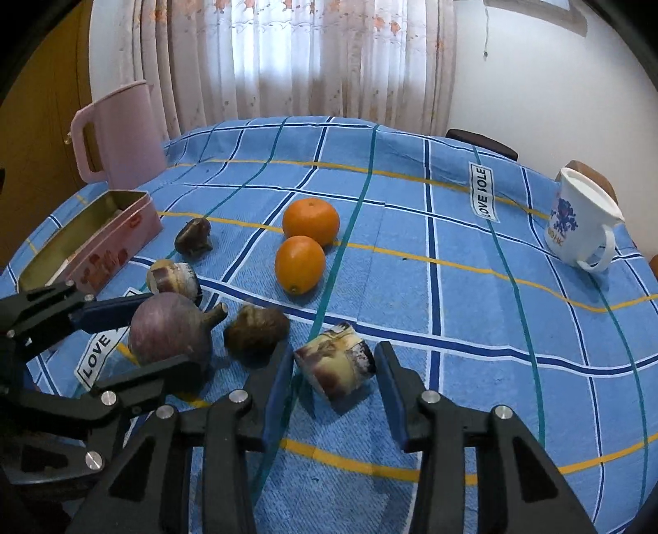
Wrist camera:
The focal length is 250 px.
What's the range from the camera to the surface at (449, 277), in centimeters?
Approx. 18.2 cm.
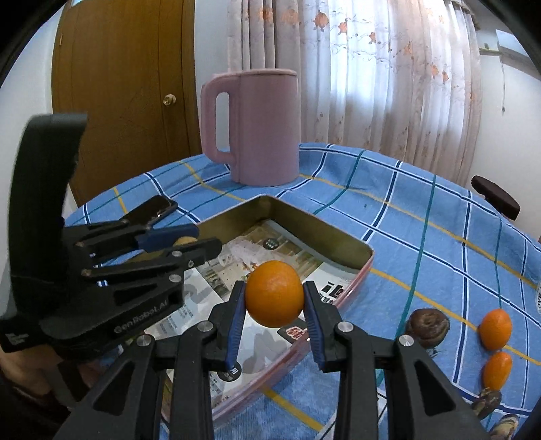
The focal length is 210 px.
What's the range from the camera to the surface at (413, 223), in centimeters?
Approx. 26.8 cm.
